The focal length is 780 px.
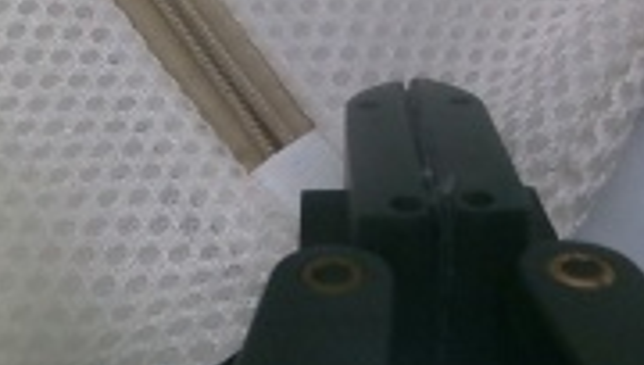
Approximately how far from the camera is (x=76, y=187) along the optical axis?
0.308ft

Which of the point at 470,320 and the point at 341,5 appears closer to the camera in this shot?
the point at 470,320

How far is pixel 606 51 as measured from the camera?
0.318 feet

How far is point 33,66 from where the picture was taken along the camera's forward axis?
99 mm

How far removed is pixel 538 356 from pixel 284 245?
3.4 cm

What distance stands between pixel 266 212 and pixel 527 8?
0.046 m

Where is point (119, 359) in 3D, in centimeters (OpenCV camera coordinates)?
(-2.3, 2.0, 9.0)

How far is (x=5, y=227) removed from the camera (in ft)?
0.302

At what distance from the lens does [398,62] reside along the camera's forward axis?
10.2 centimetres

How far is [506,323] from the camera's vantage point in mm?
74

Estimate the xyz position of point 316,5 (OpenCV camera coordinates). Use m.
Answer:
(-0.001, -0.025, 0.106)

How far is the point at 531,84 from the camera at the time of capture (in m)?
0.097

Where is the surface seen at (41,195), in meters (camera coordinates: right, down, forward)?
(-0.033, 0.001, 0.094)

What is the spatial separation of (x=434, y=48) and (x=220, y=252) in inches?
1.53

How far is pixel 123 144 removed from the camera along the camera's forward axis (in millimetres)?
95

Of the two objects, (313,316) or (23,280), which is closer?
(313,316)

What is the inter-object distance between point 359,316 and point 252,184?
0.035 metres

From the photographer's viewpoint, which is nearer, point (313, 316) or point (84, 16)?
point (313, 316)

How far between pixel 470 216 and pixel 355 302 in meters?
0.015

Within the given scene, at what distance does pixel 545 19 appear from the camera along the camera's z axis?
0.341ft
